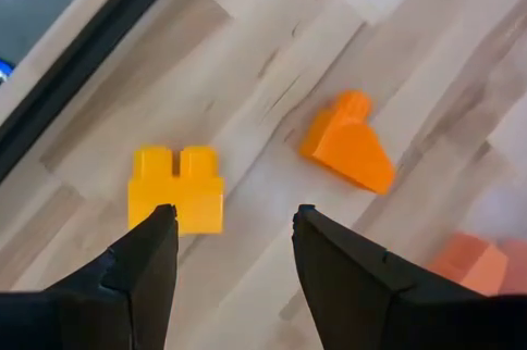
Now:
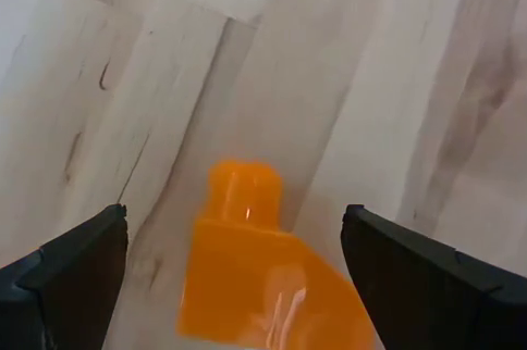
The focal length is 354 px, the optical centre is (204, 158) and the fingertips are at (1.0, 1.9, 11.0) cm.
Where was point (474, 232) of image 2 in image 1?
[437, 166]
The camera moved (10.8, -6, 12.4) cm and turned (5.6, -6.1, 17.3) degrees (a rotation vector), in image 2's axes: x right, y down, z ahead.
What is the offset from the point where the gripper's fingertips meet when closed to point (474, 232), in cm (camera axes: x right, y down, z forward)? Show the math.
In image 1: (437, 166)
Lens distortion: small
Without the rotation = (437, 166) rotated by (-5.6, 6.1, -17.3) degrees = (490, 121)
Disparity in y = 121 - 232 = -111 px
Pixels from centre = 121 - 158 = -37 px
Depth = (focal length * move down - pixels from centre * move ahead) / disparity = (354 * (-6) - (-37) * 12.4) / (-111) = (-2124 - (-458.8)) / (-111) = -1665.2 / (-111) = 15.0 cm
Right of the camera ~ 11.6 cm
Down from the camera ~ 3.1 cm
Offset = (right, down, depth) - fingertips = (11.6, 3.1, 15.0) - (1.0, 1.9, 11.0) = (10.6, 1.2, 4.0) cm
Between the fingers? no
